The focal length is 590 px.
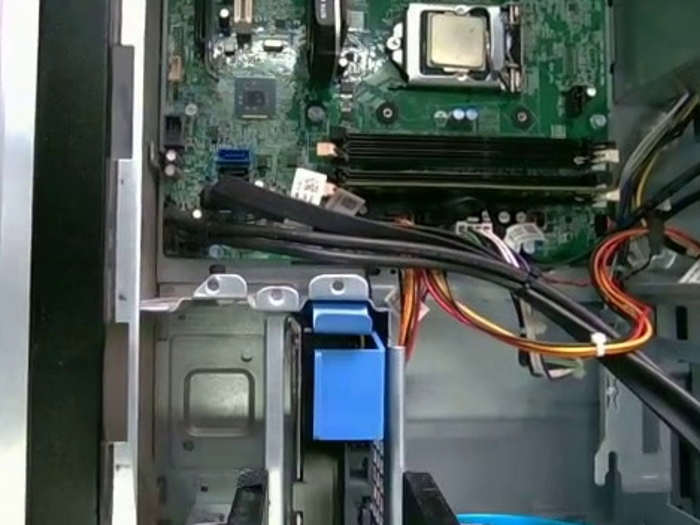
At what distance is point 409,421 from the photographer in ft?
1.087

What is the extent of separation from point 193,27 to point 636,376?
27.2 centimetres

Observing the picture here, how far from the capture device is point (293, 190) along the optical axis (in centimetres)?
24.5

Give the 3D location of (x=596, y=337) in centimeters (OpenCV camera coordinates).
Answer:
(9.8, 3.0, 24.3)

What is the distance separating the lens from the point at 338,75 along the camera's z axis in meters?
0.319

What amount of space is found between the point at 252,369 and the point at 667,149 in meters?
0.264

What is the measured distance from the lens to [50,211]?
147 millimetres

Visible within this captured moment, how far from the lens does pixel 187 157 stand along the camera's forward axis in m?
0.307

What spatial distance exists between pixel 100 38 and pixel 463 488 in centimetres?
29.0

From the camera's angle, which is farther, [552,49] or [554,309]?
[552,49]

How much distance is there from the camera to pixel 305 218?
244 millimetres

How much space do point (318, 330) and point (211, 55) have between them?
20.2 centimetres

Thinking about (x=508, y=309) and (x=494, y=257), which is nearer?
(x=494, y=257)

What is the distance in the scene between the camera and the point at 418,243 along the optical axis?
0.836 feet

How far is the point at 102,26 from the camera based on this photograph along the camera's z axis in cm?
15.1

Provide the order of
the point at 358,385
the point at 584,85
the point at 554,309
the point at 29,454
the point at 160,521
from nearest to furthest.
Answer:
the point at 29,454
the point at 358,385
the point at 554,309
the point at 160,521
the point at 584,85

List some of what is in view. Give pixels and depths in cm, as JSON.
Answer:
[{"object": "disk", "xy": [348, 393], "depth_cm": 17.2}]

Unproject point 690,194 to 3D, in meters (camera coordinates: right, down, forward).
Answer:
(0.195, -0.039, 0.352)
